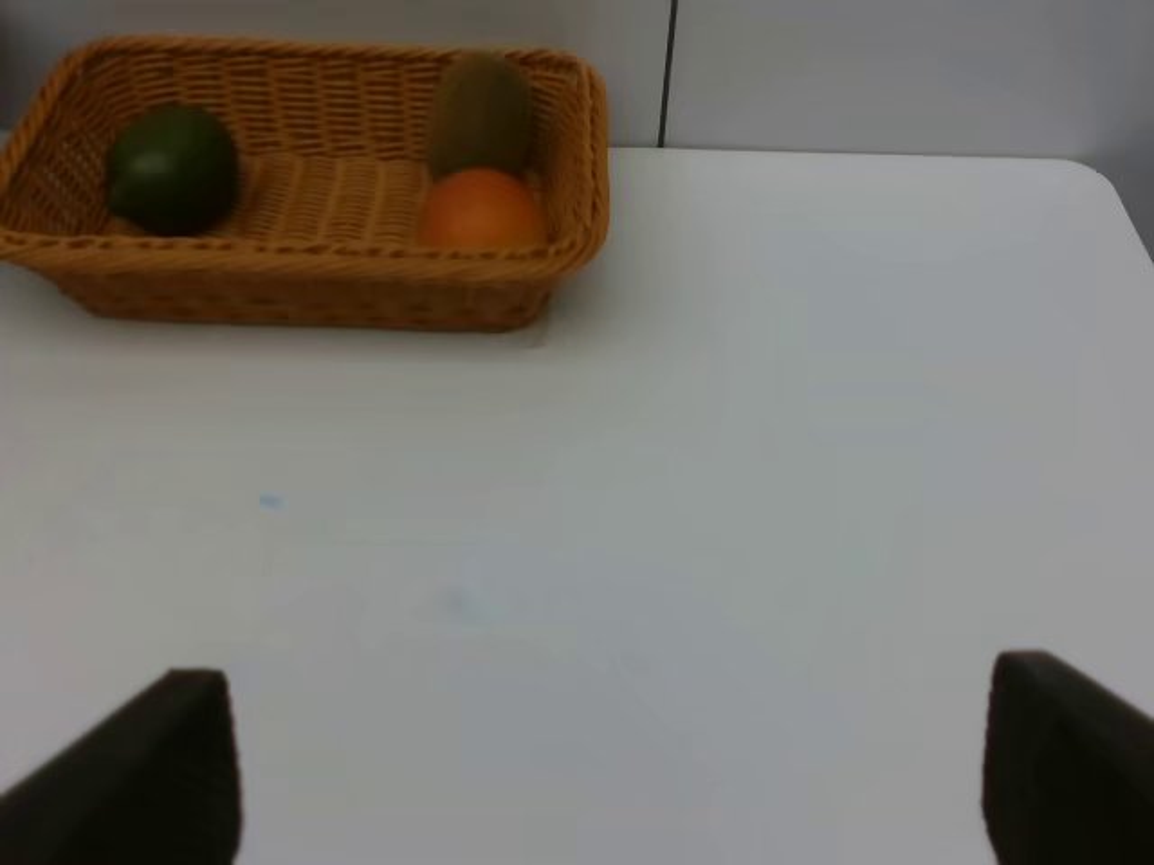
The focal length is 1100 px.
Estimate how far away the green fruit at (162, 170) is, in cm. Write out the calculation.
Real span ≈ 6.7 cm
Edges: (105, 170), (238, 170)
Span in pixels = 238 - 105 = 133 px
Distance = focal length × real span / span in pixels = 1100 × 6.7 / 133 = 55.4 cm
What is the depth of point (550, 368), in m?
0.55
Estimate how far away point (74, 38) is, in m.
0.66
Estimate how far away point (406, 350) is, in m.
0.56
